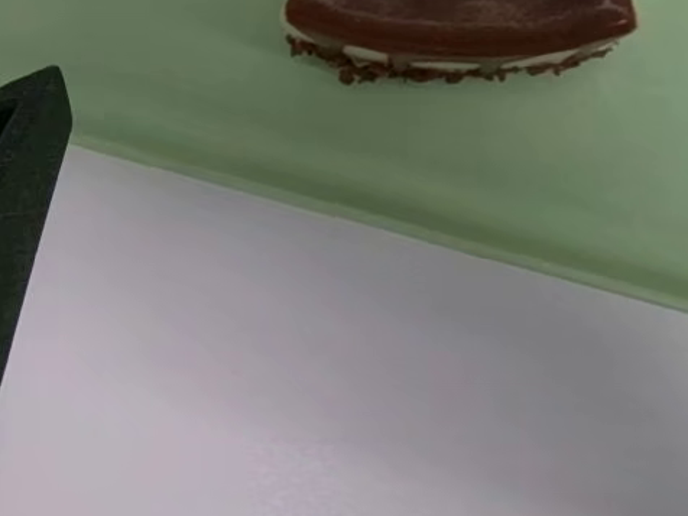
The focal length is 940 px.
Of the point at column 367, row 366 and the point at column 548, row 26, the point at column 367, row 366 is lower.
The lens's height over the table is 23.0 centimetres.
